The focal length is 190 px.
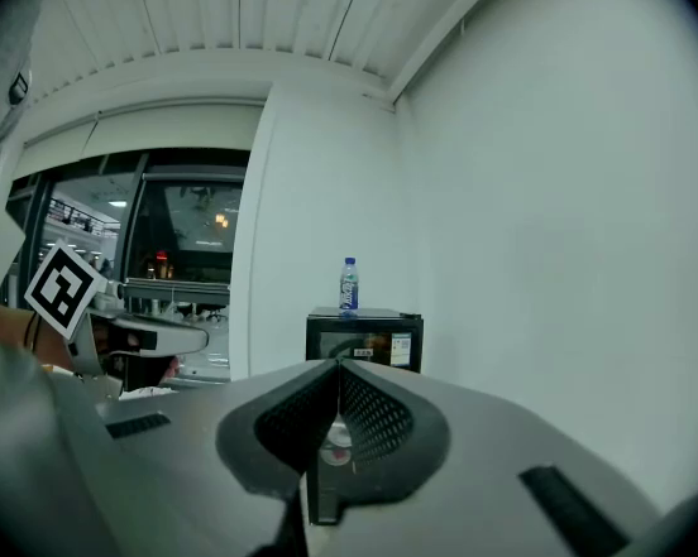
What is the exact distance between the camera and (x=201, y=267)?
3.470ft

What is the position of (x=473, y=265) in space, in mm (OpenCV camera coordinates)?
(587, -55, 813)

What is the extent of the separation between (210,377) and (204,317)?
18.18 inches

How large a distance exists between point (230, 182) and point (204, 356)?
129.7 cm

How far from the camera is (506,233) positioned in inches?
25.94

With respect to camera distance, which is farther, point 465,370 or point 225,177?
point 225,177

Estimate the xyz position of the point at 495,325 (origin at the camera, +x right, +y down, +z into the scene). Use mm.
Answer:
(623, 204, 698)

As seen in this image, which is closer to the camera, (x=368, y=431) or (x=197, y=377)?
(x=368, y=431)

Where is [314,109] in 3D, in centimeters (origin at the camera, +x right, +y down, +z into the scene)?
(-23.8, -119.3, 105.4)

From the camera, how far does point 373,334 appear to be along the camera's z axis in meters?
0.592

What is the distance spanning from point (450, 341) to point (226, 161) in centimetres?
186.2

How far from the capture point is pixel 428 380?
84 millimetres

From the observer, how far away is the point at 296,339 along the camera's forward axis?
94.0 centimetres

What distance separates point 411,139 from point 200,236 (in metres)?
1.620

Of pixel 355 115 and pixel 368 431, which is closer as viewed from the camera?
pixel 368 431

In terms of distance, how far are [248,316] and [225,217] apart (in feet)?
2.400

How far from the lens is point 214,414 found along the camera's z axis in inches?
1.96

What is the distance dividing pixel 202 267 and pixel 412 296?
135.2 centimetres

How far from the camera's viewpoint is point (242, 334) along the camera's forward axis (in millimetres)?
848

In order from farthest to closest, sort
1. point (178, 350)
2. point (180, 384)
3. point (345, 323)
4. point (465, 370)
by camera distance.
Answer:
point (180, 384), point (465, 370), point (345, 323), point (178, 350)

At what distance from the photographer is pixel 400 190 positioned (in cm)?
119.9

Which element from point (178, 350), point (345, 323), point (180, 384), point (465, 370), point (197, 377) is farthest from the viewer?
point (197, 377)

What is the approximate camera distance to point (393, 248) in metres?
1.145
